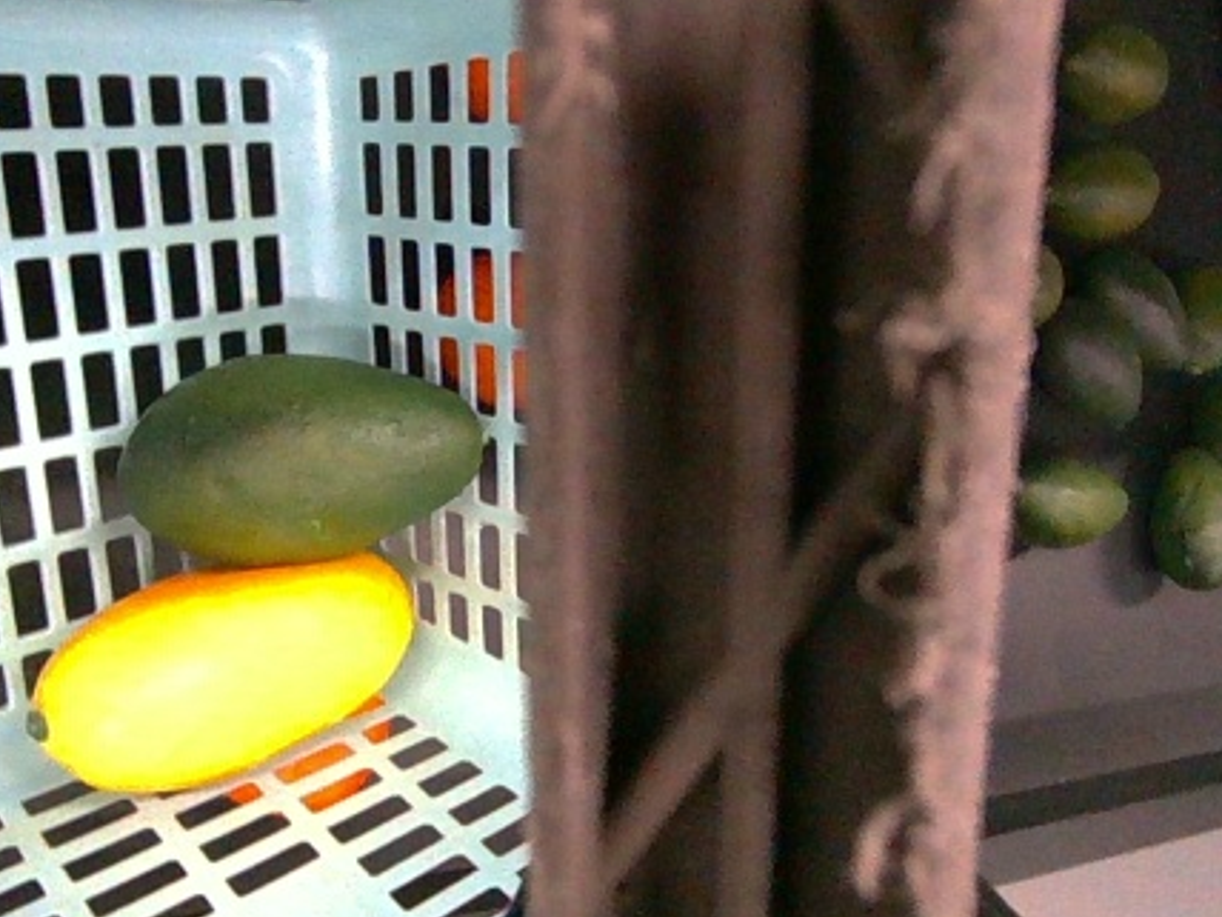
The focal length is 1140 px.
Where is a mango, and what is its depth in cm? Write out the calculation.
Position in the image: (229, 667)
Edges: (42, 745), (410, 588)
Size in the image = sqrt((410 - 42)^2 + (745 - 588)^2) = 400 px
Real size: about 10.0 cm
Distance = focal length * real size / size in the image = 1140 * 10.0 / 400 = 28.5 cm
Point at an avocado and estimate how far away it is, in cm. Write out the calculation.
Position in the image: (304, 458)
Edges: (121, 459), (478, 459)
Size in the image = 478 - 121 = 357 px
Real size: about 9.0 cm
Distance = focal length * real size / size in the image = 1140 * 9.0 / 357 = 28.7 cm
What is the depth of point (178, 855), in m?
0.28
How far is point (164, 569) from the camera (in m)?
0.32
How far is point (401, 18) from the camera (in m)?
0.29
